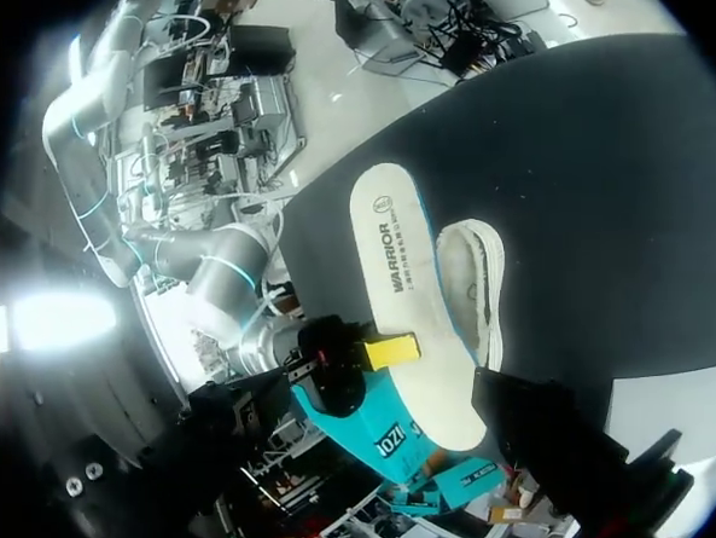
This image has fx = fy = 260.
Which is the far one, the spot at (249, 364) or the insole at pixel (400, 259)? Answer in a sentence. Between the spot at (249, 364) and the insole at pixel (400, 259), the more distant from the lens is the spot at (249, 364).
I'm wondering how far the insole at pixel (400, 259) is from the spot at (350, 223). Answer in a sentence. The spot at (350, 223) and the insole at pixel (400, 259) are 305 millimetres apart.
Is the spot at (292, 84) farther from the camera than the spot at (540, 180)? Yes
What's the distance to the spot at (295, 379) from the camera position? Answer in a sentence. Along the camera's viewing axis, the spot at (295, 379) is 217 millimetres out.
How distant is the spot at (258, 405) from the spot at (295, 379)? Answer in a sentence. The distance from the spot at (295, 379) to the spot at (258, 405) is 155 millimetres.
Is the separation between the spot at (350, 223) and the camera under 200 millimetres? No
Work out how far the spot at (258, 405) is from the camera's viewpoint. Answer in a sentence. The spot at (258, 405) appears at a camera distance of 74 millimetres.
